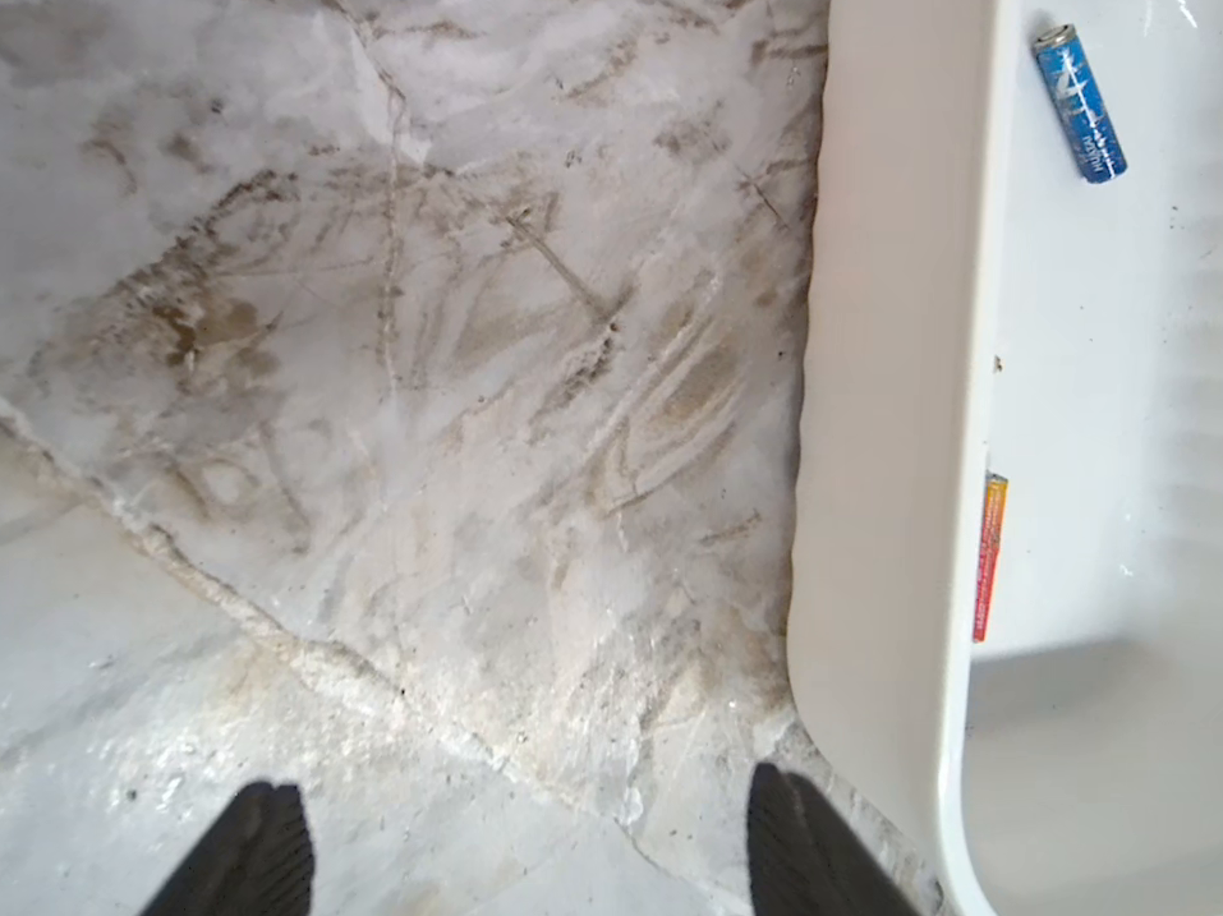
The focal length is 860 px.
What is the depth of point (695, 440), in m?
0.214
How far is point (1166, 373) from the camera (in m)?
0.264
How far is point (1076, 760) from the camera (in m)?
0.254
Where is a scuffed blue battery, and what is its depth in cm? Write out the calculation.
Pixel: (1061, 60)
Opposite edges: (1050, 30), (1108, 179)
Span in the image = √((1108 - 1050)² + (179 - 30)²) = 160 px
Physical span ≈ 4.3 cm
Distance = focal length · physical span / span in the image = 860 · 4.3 / 160 = 23.1 cm
